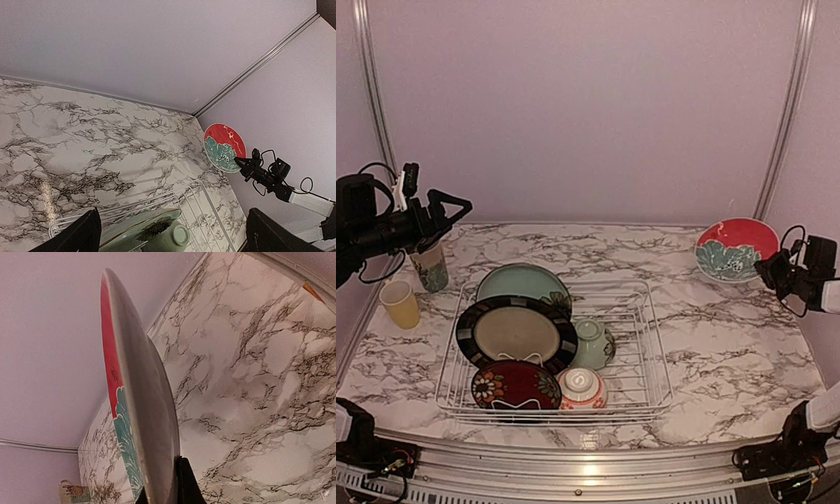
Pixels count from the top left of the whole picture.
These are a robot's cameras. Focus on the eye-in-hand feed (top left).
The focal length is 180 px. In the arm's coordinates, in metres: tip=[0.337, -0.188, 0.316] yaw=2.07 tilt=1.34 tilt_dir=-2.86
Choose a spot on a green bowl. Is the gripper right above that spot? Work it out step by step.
Green bowl: at (170, 237)
Where the gripper would land: (66, 246)
Offset right in the picture ≈ 0.203 m
Offset up in the picture ≈ 0.058 m
Picture right, in the arm's axes = (cos(yaw), sin(yaw)) = (cos(2.07), sin(2.07)) = (-0.479, 0.878)
Picture up, in the arm's axes = (-sin(yaw), cos(yaw)) = (-0.878, -0.479)
Move = offset right × picture right + offset up × picture up = 0.203 × (-0.479, 0.878) + 0.058 × (-0.878, -0.479) = (-0.148, 0.150) m
Target = tip + move = (0.337, -0.188) + (-0.148, 0.150) = (0.189, -0.038) m
Distance to move = √((-0.148)² + 0.150²) = 0.211 m
Lined up (within 0.02 m)? 0.211 ≥ 0.02, so no
